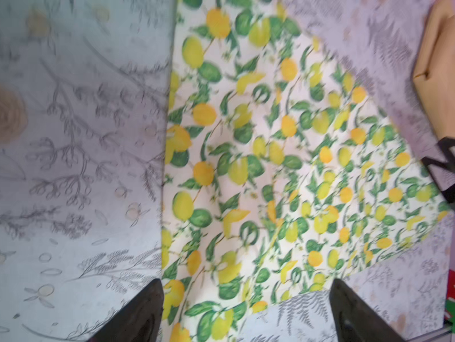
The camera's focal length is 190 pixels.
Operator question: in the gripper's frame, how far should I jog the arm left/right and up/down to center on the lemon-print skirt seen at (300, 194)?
Right 6.3 centimetres, then down 3.7 centimetres.
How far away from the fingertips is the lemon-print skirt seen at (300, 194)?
15.8 centimetres.
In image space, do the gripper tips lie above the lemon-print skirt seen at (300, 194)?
No.
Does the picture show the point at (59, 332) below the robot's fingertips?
Yes.
